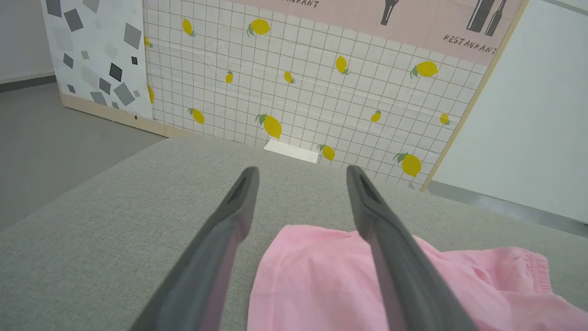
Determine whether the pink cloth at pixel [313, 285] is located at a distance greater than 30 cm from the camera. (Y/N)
N
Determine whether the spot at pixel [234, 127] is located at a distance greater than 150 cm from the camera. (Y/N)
N
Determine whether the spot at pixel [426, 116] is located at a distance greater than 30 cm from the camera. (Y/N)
Y
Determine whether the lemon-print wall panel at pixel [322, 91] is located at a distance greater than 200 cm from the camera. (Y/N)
N
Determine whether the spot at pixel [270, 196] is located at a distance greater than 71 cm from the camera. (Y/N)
N
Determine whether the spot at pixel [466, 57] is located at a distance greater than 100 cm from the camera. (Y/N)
N
